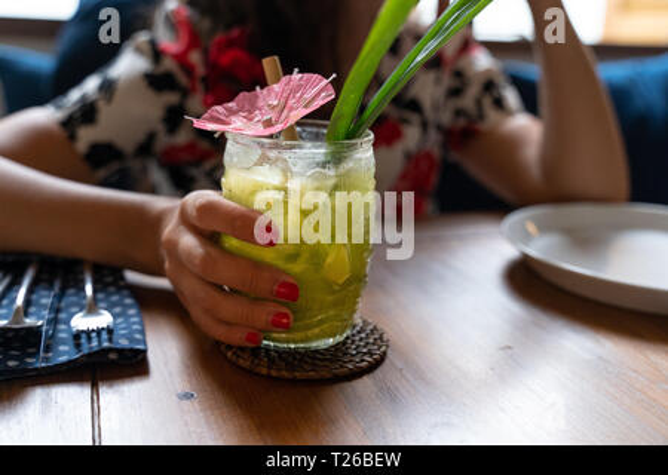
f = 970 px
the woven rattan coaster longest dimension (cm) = 9.7
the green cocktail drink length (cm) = 12.9
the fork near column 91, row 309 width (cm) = 2.5
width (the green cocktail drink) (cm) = 9.0
